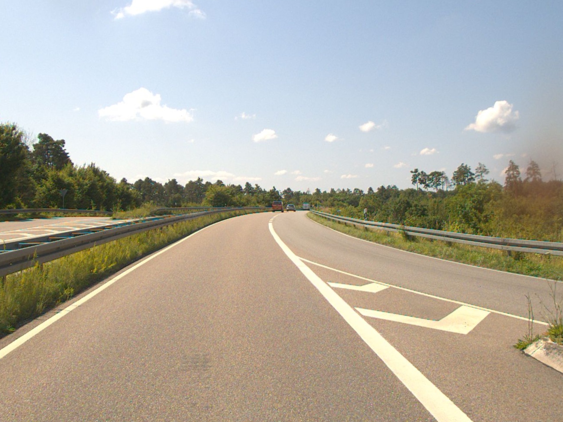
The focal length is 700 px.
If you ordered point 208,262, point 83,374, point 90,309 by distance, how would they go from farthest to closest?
1. point 208,262
2. point 90,309
3. point 83,374

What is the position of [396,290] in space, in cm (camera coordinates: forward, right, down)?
(1248, 203, 133)

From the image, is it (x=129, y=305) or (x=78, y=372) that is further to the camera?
(x=129, y=305)

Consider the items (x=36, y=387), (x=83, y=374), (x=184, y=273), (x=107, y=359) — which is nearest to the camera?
(x=36, y=387)

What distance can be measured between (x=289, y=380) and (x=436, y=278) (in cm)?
968

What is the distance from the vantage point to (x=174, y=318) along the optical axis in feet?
29.5

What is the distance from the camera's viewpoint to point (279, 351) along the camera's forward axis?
7.12m

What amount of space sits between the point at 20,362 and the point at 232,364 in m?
1.98

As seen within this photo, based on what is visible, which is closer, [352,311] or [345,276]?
[352,311]

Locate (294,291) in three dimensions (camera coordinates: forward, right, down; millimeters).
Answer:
(12074, 226, 1309)

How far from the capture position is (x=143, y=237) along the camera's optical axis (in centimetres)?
2291

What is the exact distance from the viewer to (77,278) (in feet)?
40.6

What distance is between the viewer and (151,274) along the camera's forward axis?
47.1 ft

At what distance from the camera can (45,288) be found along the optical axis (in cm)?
1003

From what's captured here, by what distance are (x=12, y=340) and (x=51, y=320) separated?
1.24 m

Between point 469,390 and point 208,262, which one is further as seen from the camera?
point 208,262

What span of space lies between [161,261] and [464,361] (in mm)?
11770

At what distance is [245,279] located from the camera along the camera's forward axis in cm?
1371

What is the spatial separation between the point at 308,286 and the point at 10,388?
7.77 m

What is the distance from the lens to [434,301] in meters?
11.1

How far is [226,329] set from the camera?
8.33 metres

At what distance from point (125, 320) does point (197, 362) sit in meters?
2.61

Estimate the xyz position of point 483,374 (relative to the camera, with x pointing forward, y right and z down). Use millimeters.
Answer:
(6431, 1816, 1399)
